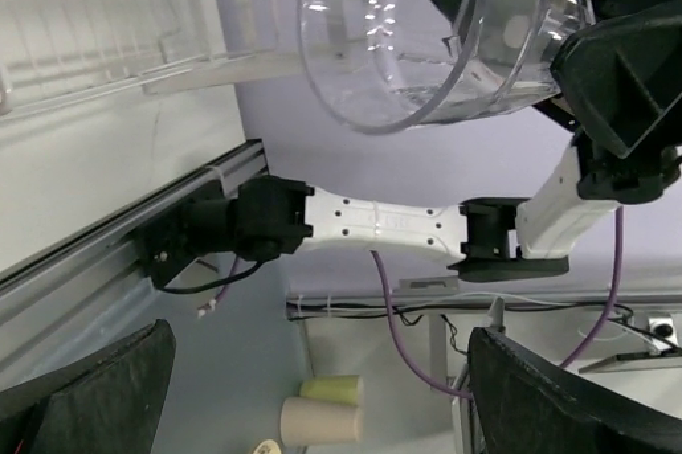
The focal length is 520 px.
(1) With 200 mm more along my pointing direction, would I still be short of the dish rack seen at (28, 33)? Answer yes or no.
Solution: Yes
(2) In image terms, is the dish rack left of the end effector? Answer yes or no.
Solution: Yes
